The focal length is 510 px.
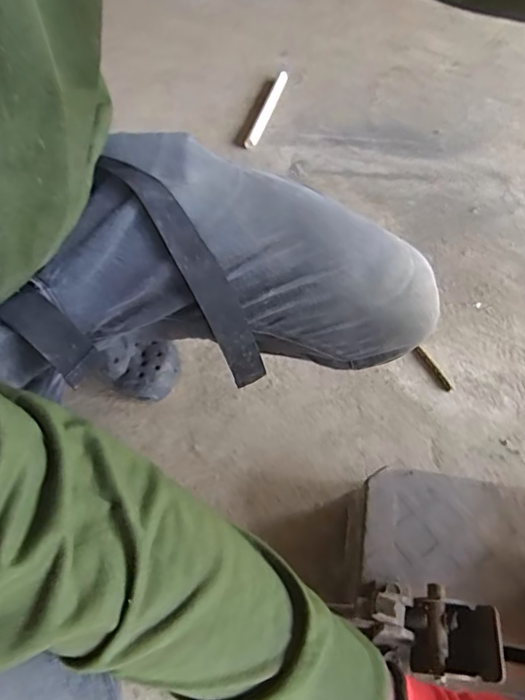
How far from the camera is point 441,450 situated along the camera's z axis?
64.9 centimetres

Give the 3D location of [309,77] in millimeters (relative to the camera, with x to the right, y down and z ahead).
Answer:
(118, -691, 1281)

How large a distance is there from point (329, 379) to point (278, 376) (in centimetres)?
7.2

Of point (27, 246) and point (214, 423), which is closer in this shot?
point (27, 246)

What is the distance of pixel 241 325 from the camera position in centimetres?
45.0

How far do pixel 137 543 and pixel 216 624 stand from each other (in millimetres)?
54

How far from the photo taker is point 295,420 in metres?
0.678

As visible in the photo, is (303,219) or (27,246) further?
(303,219)

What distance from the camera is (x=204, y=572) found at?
24.6cm

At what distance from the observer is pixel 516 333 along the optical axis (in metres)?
0.763

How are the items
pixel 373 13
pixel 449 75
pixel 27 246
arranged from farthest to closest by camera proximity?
pixel 373 13
pixel 449 75
pixel 27 246

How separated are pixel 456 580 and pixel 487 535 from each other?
0.059 metres

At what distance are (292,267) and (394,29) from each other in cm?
137.5

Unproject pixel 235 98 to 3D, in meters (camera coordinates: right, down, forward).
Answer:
(-0.065, -0.606, 1.218)

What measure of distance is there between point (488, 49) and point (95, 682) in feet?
5.409

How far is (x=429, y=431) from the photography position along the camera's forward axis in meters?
0.666

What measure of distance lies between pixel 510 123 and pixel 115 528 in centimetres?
126.4

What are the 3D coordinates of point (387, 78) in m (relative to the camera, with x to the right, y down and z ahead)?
(0.315, -0.683, 1.274)

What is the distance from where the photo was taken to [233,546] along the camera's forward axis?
0.875 ft

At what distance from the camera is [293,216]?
1.478 feet

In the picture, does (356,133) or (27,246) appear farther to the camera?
(356,133)

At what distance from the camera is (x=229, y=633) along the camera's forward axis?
0.240 m

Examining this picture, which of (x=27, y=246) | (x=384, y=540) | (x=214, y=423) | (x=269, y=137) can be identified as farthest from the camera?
(x=269, y=137)
